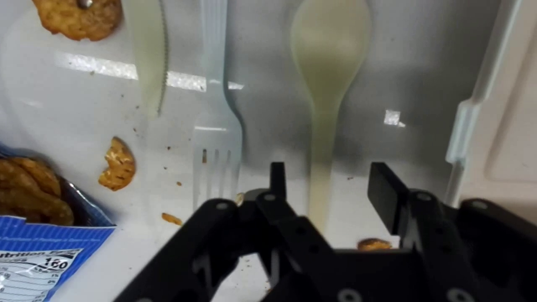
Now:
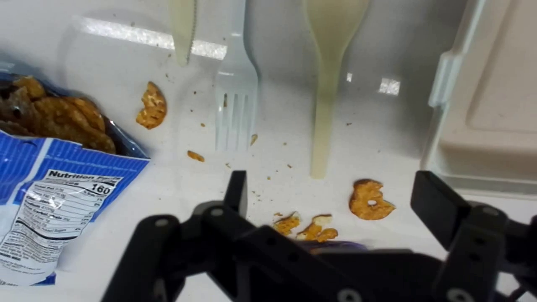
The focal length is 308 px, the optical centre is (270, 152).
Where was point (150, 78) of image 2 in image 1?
[115, 133]
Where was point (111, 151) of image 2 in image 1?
[68, 219]
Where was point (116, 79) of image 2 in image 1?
[74, 135]
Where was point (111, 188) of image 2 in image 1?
[69, 261]
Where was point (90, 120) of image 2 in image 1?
[42, 184]
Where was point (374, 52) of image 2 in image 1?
[376, 98]
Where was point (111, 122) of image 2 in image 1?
[69, 183]
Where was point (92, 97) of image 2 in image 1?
[45, 156]
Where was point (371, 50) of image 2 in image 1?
[372, 97]
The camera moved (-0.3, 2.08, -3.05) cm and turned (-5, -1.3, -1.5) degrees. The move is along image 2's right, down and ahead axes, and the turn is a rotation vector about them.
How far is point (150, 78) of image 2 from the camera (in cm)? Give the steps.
Match in image 1: (115, 133)
Lens distortion: small
Without the rotation = (115, 133) rotated by (5, 1.3, 1.5) degrees = (123, 102)
Shift in x = 123 - 150 = -27 px
Pixels from centre = 123 - 270 = -147 px
Depth = (focal length · move right - pixels from centre · move ahead) / shift = (308 · (-0.3) - (-147) · (-3.05)) / (-27) = (-92.4 - 448.35) / (-27) = -540.75 / (-27) = 20.0 cm
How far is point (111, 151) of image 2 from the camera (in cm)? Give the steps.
Match in image 1: (68, 219)
Lens distortion: small
Without the rotation = (68, 219) rotated by (5, 1.3, 1.5) degrees = (79, 186)
Shift in y = 186 - 151 = 35 px
Pixels from centre = 186 - 152 = 34 px
Depth = (focal length · move down - pixels from centre · move ahead) / shift = (308 · 2.08 - 34 · (-3.05)) / 35 = (640.64 - (-103.7)) / 35 = 744.34 / 35 = 21.3 cm
